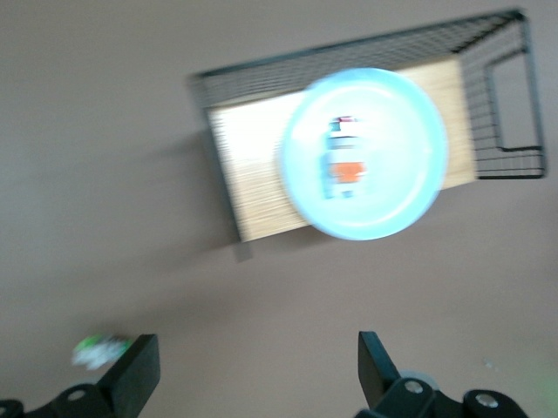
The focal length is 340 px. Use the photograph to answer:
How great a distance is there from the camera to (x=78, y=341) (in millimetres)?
517

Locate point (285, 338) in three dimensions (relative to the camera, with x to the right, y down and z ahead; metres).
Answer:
(0.006, 0.210, 0.563)

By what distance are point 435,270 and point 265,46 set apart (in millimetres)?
465

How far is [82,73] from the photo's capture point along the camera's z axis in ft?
1.562

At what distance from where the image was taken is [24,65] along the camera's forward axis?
0.465 m

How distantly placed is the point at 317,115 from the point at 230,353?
1.331 ft

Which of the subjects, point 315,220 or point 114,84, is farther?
point 114,84

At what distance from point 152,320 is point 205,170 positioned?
0.825 feet

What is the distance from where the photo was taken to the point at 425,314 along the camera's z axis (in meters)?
0.594

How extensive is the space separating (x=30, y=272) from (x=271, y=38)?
19.73 inches

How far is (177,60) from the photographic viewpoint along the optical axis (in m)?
0.492

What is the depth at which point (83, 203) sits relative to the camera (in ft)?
1.626

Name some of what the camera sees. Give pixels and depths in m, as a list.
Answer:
- plate (403, 148): 0.381 m
- red button (341, 169): 0.368 m

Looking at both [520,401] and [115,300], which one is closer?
[115,300]

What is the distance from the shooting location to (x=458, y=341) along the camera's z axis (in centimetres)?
61.0

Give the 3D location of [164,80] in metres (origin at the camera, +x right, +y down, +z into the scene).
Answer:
(-0.172, -0.194, 0.492)

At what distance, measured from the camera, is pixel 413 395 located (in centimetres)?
10.0

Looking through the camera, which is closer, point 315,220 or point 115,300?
point 315,220
